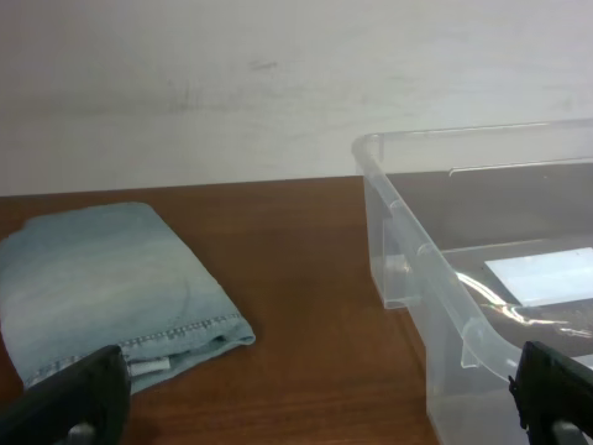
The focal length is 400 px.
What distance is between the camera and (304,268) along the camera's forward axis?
1.392 feet

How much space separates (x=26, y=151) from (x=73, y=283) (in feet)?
1.195

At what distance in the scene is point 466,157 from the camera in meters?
0.375

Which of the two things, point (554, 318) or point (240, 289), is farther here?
point (240, 289)

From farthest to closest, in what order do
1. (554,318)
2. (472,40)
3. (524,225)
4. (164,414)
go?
(472,40), (524,225), (554,318), (164,414)

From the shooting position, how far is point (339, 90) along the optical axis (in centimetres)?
56.7

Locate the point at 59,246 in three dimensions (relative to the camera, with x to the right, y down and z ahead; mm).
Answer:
(-220, 22, 389)

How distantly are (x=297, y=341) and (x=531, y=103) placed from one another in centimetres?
50.9

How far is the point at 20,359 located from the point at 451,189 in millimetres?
378

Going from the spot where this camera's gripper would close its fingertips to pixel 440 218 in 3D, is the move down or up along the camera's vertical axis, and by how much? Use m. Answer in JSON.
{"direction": "up", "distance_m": 0.039}

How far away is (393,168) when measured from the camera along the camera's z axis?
0.375 metres

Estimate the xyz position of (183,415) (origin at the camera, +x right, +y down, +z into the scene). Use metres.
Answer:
(-0.079, 0.135, 0.284)

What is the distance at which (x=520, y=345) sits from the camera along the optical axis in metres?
0.305

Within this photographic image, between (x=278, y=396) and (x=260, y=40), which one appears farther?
(x=260, y=40)

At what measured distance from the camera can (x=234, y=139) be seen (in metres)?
0.601

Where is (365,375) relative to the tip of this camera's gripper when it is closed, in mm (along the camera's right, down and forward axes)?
(46, 82, 205)

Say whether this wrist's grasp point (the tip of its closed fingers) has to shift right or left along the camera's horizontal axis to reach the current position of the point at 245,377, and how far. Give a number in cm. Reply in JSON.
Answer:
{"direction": "left", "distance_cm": 4.5}

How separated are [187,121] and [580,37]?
0.568m

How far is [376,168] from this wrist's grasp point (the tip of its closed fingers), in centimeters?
22.2

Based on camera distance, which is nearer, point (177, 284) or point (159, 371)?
point (159, 371)

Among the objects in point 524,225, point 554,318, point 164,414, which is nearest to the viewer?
point 164,414

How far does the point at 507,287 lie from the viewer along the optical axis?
1.197 feet

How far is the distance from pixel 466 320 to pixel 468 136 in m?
0.258

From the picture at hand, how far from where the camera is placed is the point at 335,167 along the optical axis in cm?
62.4

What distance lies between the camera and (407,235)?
22.3cm

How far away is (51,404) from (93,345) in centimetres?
24.0

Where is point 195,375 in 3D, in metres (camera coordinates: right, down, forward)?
(-0.077, 0.118, 0.315)
